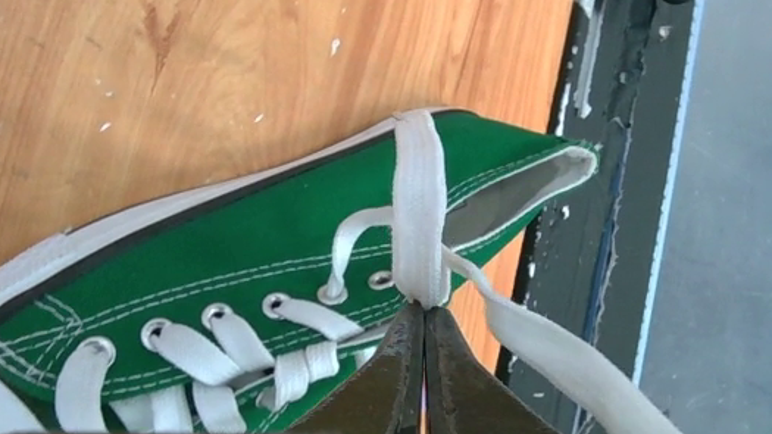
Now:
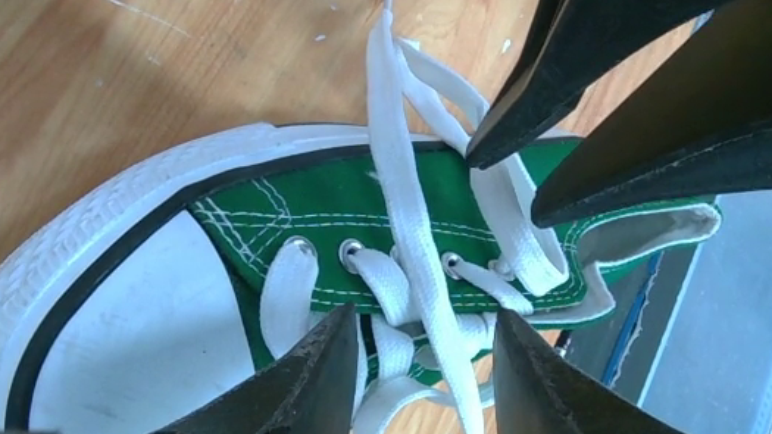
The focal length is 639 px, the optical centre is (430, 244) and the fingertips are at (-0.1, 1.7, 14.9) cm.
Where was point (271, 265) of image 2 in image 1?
[59, 376]
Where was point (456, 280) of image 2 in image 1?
[279, 321]
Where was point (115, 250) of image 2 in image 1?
out of view
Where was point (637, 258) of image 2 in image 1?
[512, 222]
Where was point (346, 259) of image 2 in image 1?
[148, 341]
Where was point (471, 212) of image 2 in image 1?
[299, 242]
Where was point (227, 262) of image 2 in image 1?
[13, 388]
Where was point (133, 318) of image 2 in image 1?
out of view
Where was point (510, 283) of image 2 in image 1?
[336, 307]
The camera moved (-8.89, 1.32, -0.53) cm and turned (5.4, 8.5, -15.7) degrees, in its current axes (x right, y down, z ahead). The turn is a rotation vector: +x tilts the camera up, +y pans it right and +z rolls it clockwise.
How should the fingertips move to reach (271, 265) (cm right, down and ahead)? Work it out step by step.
Match in image 1: (59, 376)
Lens distortion: small
Without the rotation = (59, 376) rotated by (-5.4, -8.5, 15.7) degrees = (-123, 324)
Shift in x = -123 - 271 = -394 px
Pixels from centre = -123 - 430 = -553 px
Depth = (focal length * move right - pixels from centre * move ahead) / shift = (639 * (-8.89) - (-553) * (-0.53)) / (-394) = (-5680.71 - 293.09) / (-394) = -5973.8 / (-394) = 15.2 cm
Right of the camera = (x - centre x) * depth / focal length = (271 - 430) * 15.2 / 639 = -3.8 cm
Down from the camera = (y - centre y) * depth / focal length = (265 - 244) * 15.2 / 639 = 0.5 cm
Offset = (right, down, depth) - fingertips = (-3.8, 0.5, 15.2) - (-0.1, 1.7, 14.9) = (-3.7, -1.2, 0.3) cm
Between the fingers? maybe
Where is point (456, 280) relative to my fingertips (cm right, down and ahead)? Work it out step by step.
Match in image 1: (279, 321)
Lens distortion: small
Without the rotation = (279, 321) rotated by (-5.4, -8.5, 15.7) degrees = (148, 327)
Shift in x = 148 - 456 = -308 px
Pixels from centre = 148 - 430 = -282 px
Depth = (focal length * move right - pixels from centre * move ahead) / shift = (639 * (-8.89) - (-282) * (-0.53)) / (-308) = (-5680.71 - 149.46) / (-308) = -5830.17 / (-308) = 18.9 cm
Right of the camera = (x - centre x) * depth / focal length = (456 - 430) * 18.9 / 639 = 0.8 cm
Down from the camera = (y - centre y) * depth / focal length = (280 - 244) * 18.9 / 639 = 1.1 cm
Offset = (right, down, depth) - fingertips = (0.8, 1.1, 18.9) - (-0.1, 1.7, 14.9) = (0.9, -0.6, 4.0) cm
Between the fingers? no
